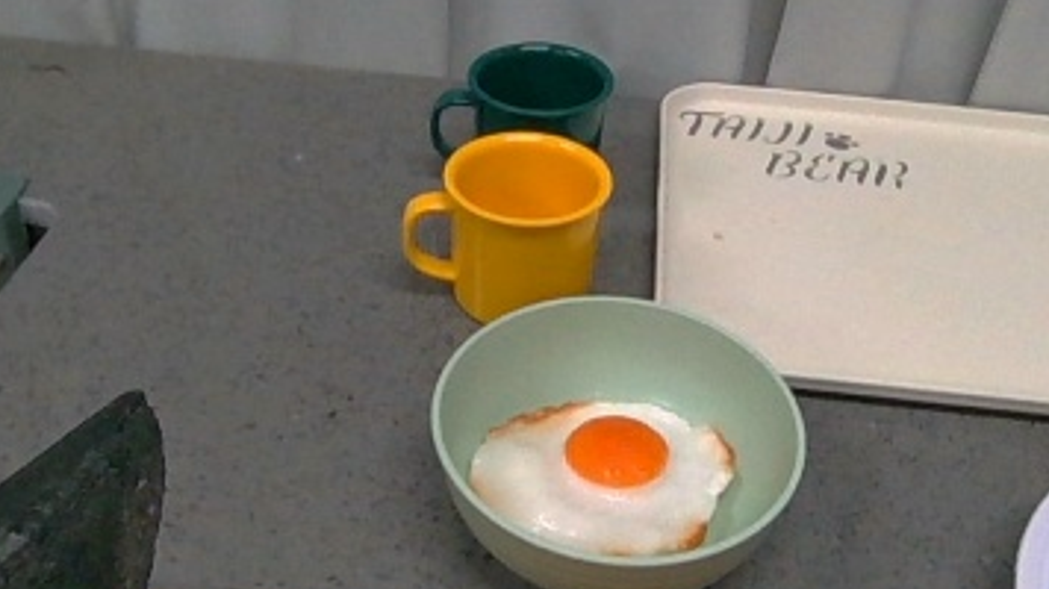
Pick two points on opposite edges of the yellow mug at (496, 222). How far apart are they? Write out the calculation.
Real size ≈ 8.6 cm
Endpoints: (412, 203), (596, 245)
Size in the image = √((596 − 412)² + (245 − 203)²) = 189 px
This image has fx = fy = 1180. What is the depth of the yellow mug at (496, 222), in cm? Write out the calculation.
Distance from the camera = focal length × real size / size in the image = 1180 × 8.6 / 189 = 53.7 cm
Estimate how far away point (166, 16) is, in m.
0.77
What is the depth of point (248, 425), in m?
0.49
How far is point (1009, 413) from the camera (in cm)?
52.7
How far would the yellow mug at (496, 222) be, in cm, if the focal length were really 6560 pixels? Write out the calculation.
Distance from the camera = focal length × real size / size in the image = 6560 × 8.6 / 189 = 298.5 cm
